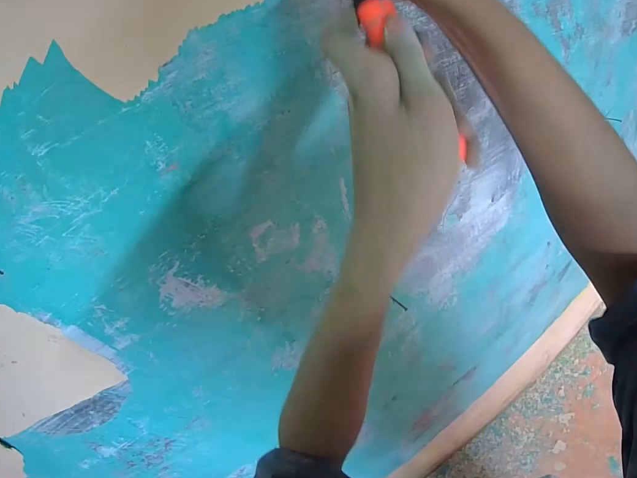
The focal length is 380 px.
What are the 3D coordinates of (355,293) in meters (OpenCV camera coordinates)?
(0.021, 0.032, 0.219)

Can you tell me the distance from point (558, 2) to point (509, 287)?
71.6 centimetres

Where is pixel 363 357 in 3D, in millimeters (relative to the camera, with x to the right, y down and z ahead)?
(29, 81, 249)

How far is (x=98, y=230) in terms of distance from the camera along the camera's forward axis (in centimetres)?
31.9

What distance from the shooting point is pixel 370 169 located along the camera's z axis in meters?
0.187

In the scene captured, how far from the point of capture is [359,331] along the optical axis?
0.231 m

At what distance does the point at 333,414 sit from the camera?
0.276 m

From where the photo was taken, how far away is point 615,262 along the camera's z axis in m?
0.195

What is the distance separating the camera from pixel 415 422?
1053 millimetres

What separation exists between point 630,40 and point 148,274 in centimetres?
109.8

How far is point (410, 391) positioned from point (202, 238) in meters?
0.719

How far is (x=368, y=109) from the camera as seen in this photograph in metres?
0.176

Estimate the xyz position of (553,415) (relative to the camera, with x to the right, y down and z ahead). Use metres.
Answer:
(1.315, 1.068, 1.709)

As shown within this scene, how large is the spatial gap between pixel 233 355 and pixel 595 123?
0.493 m

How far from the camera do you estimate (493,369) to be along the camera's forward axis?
1.245 meters

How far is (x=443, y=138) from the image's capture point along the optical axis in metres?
0.169
